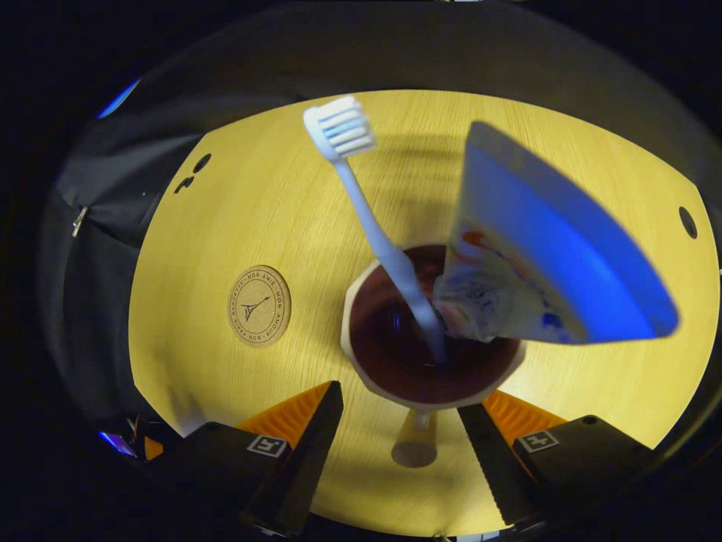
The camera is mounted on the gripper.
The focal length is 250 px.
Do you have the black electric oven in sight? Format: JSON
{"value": false}

